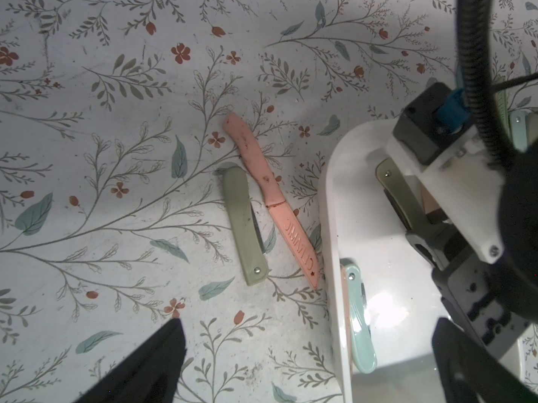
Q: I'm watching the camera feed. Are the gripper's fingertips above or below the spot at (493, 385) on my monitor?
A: above
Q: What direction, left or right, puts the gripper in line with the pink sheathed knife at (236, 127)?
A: left
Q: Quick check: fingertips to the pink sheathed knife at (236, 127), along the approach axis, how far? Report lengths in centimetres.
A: roughly 16.4 centimetres
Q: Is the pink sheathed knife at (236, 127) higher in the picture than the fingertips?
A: yes
